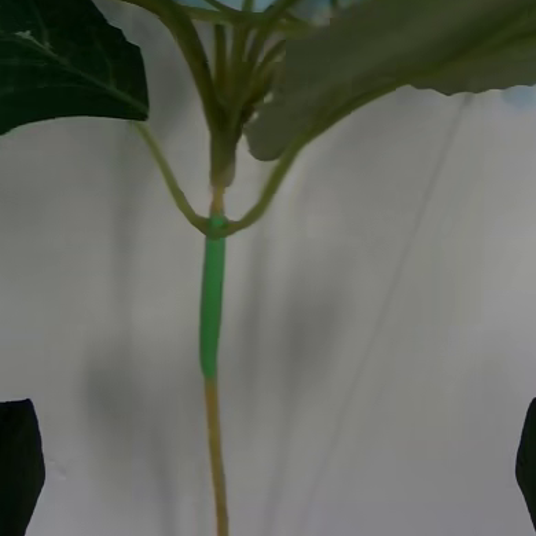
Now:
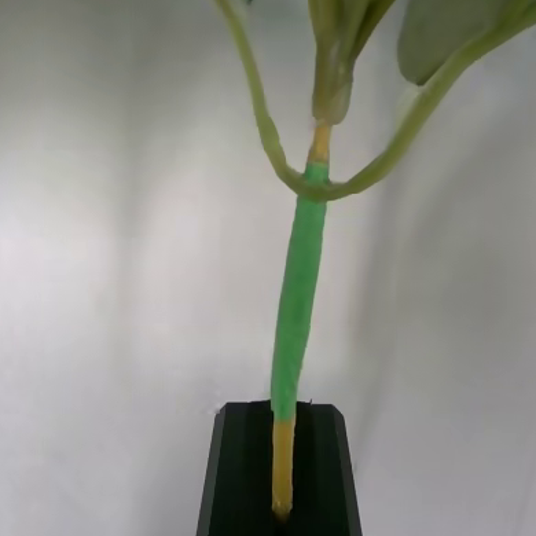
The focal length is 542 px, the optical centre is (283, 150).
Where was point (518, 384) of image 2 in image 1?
[372, 254]
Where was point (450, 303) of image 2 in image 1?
[315, 173]
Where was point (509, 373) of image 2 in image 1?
[364, 243]
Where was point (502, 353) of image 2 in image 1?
[359, 225]
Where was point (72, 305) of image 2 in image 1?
out of view
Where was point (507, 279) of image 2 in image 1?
[371, 156]
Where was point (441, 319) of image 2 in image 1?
[305, 188]
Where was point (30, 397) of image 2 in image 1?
out of view
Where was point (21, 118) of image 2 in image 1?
out of view
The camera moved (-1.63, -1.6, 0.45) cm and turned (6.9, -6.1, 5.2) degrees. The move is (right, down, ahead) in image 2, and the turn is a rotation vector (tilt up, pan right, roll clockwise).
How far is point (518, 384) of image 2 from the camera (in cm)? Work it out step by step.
Same point in image 1: (372, 254)
Lens distortion: small
Corrected for the turn = (372, 254) rotated by (-6.9, 6.1, -5.2) degrees = (449, 315)
Shift in x = 449 − 518 = -69 px
Pixels from centre = 449 − 283 = 166 px
Depth = (focal length × move right − pixels from centre × move ahead) ÷ shift = (542 × (-1.63) − 166 × 0.45) ÷ (-69) = (-883.46 − 74.7) ÷ (-69) = -958.16 ÷ (-69) = 13.9 cm
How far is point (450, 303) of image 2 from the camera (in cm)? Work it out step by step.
Same point in image 1: (315, 173)
Lens distortion: small
Corrected for the turn = (315, 173) rotated by (-6.9, 6.1, -5.2) degrees = (379, 234)
Shift in x = 379 − 450 = -71 px
Pixels from centre = 379 − 283 = 96 px
Depth = (focal length × move right − pixels from centre × move ahead) ÷ shift = (542 × (-1.63) − 96 × 0.45) ÷ (-71) = (-883.46 − 43.2) ÷ (-71) = -926.66 ÷ (-71) = 13.1 cm
